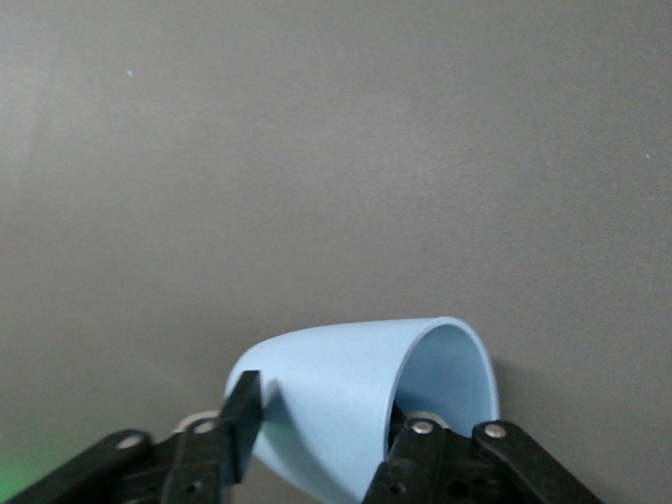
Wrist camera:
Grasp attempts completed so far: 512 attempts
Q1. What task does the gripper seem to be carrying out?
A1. It seems to be grasping or releasing a light blue cup.

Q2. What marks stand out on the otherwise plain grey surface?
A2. A few tiny pale specks

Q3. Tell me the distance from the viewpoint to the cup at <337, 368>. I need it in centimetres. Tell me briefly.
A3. 14.4 centimetres, roughly.

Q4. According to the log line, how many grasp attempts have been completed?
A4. 512 attempts

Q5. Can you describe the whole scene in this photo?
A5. Two black gripper fingers with metal screws reach in from the bottom edge around a light blue cup lying on its side. The cup rests on a plain grey surface that fills the rest of the view. There is a faint green glow in the lower left corner.

